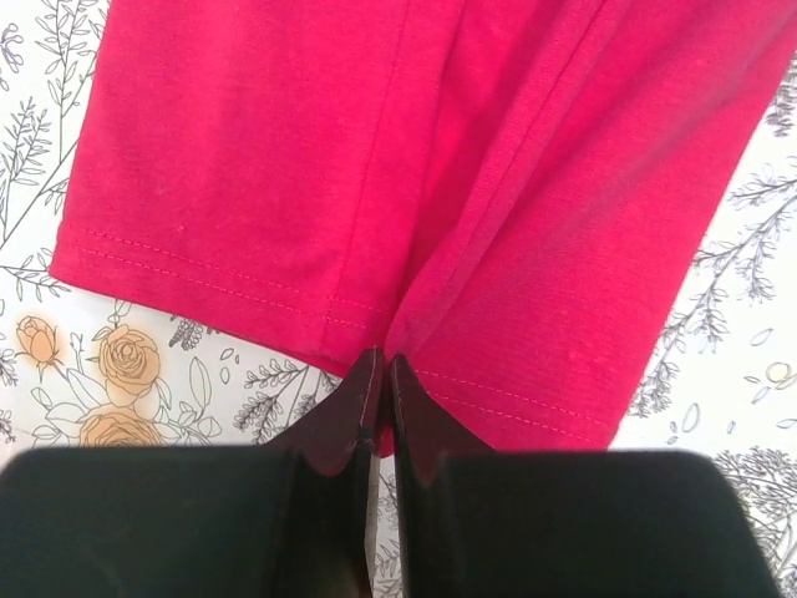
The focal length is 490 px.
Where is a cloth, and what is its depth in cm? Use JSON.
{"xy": [475, 187], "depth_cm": 15.6}
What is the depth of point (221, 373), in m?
0.19
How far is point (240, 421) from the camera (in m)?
0.19
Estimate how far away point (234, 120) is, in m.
0.17
